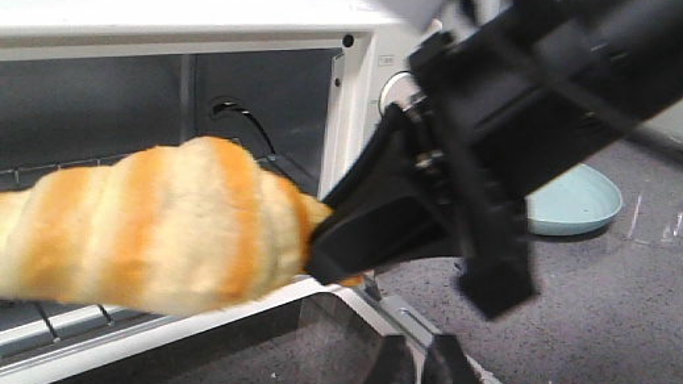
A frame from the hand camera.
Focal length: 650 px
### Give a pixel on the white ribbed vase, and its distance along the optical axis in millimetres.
I can't find the white ribbed vase in this picture.

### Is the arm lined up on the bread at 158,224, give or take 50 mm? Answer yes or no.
No

